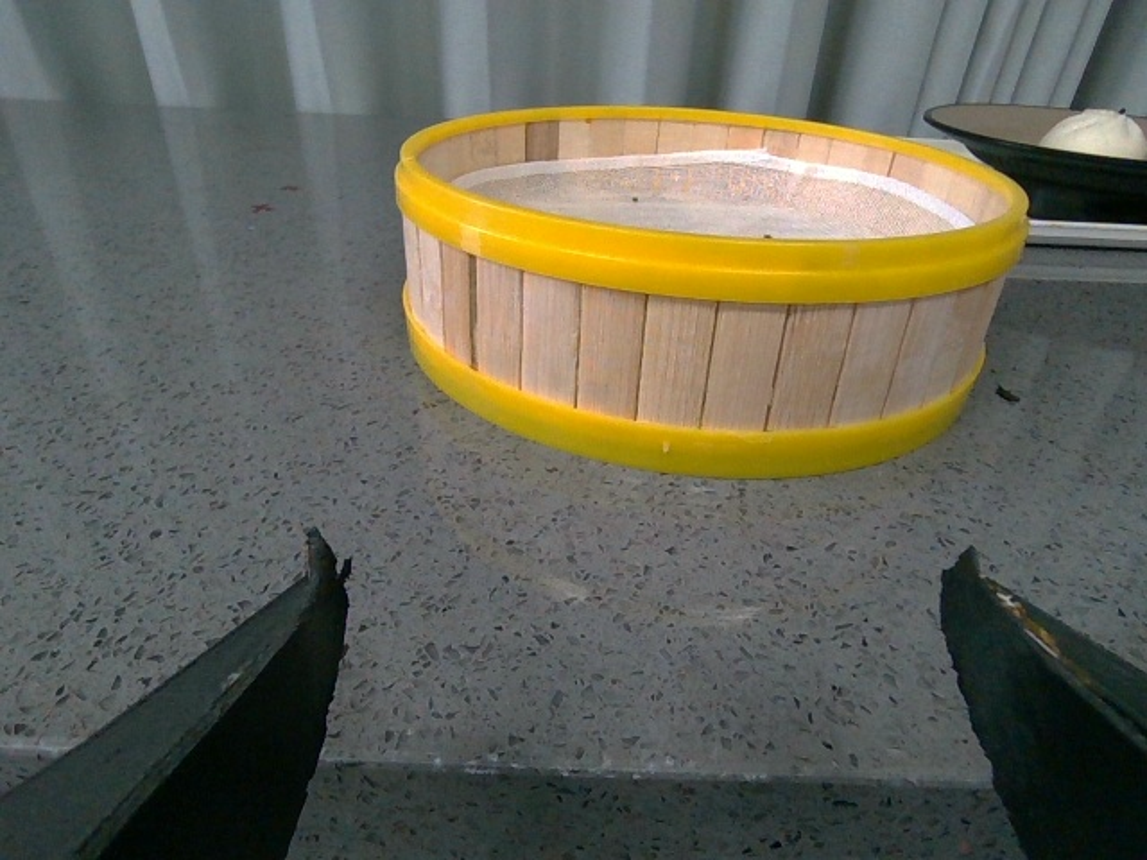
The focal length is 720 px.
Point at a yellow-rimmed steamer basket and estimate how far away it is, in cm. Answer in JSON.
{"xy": [690, 353], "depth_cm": 18.3}
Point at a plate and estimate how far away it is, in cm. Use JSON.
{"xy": [1072, 187], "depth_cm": 37.7}
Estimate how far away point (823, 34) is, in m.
0.687
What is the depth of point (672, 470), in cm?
20.0
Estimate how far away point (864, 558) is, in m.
0.176
